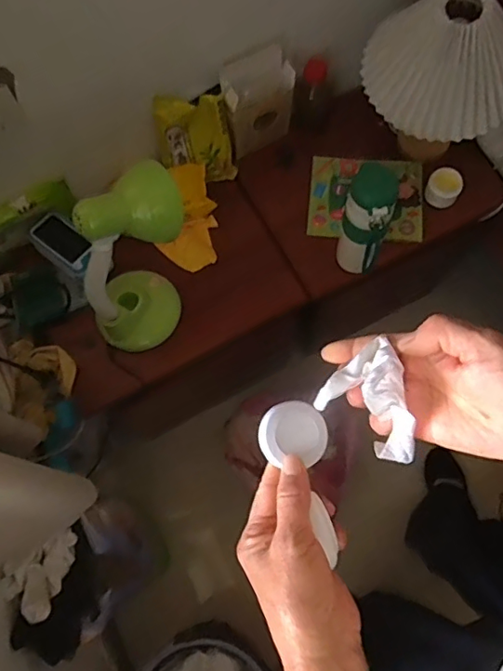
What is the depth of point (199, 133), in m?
0.949
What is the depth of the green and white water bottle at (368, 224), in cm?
88.1
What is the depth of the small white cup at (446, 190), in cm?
101.0
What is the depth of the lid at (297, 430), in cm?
37.2
